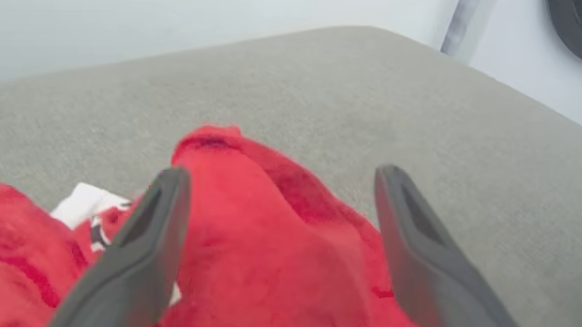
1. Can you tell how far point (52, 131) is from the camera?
About 12.4 inches.
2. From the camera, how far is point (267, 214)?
About 6.4 inches.
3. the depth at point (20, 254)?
About 6.8 inches.
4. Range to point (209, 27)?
About 27.5 inches.
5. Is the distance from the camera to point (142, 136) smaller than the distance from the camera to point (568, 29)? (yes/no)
Yes.
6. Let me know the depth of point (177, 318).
About 6.1 inches.
